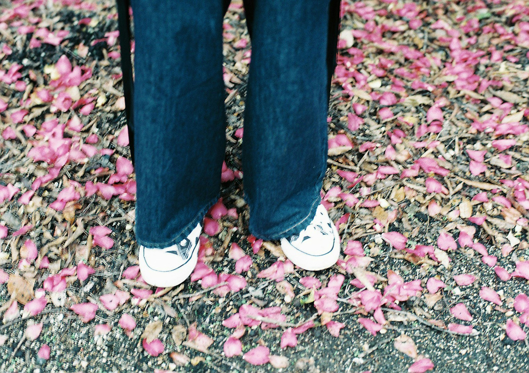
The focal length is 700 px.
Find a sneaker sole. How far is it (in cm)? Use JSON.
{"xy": [311, 259], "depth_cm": 114.6}
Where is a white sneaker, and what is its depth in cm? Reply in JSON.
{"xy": [314, 244], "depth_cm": 114.5}
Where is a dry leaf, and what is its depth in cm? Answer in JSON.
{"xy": [509, 97], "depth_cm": 144.5}
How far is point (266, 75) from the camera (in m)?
0.926
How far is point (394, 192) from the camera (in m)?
1.276
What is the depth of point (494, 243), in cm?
119.6
